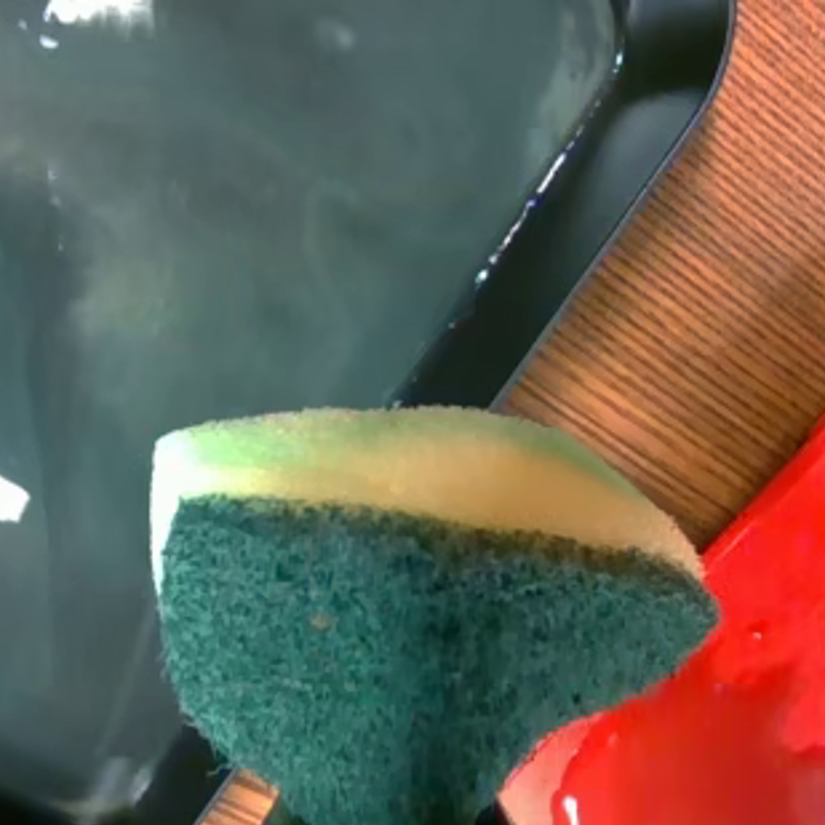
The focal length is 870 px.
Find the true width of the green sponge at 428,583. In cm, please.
3.9 cm
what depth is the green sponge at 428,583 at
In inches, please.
2.5 in
